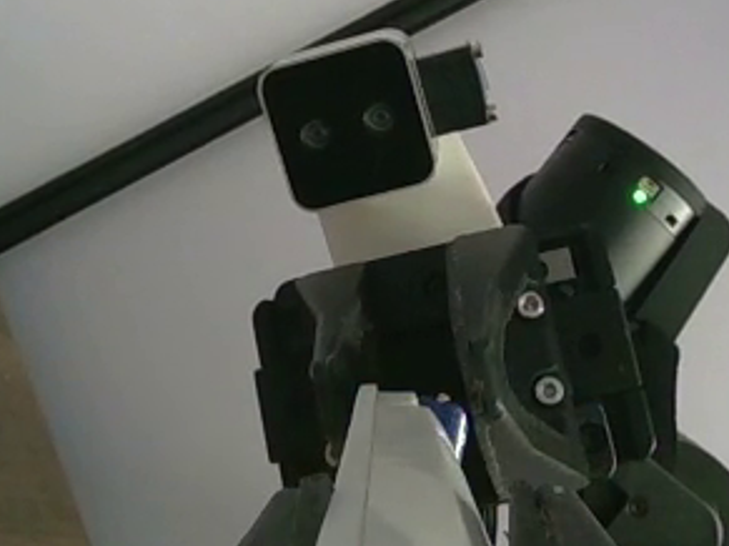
Give me the depth of the spot at pixel (x=564, y=88).
89.8 centimeters.
Out of the spot at pixel (x=717, y=291) and the spot at pixel (x=547, y=254), which one is the farther away?
The spot at pixel (x=717, y=291).
What is the depth value of the spot at pixel (x=564, y=63)?
90.4 centimeters.
What distance separates the spot at pixel (x=219, y=23) from the camera?
82.5 centimeters.
distance from camera to the spot at pixel (x=710, y=331)?
81.9 centimeters.
How far does the spot at pixel (x=564, y=63) sit from the spot at pixel (x=710, y=331)?
28.0 centimeters.
